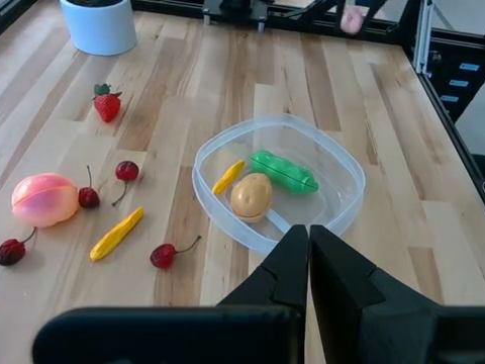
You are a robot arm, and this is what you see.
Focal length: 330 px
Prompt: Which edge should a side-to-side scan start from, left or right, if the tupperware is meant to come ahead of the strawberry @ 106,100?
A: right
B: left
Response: A

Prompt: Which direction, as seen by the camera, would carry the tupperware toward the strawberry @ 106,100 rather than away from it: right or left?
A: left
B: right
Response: A

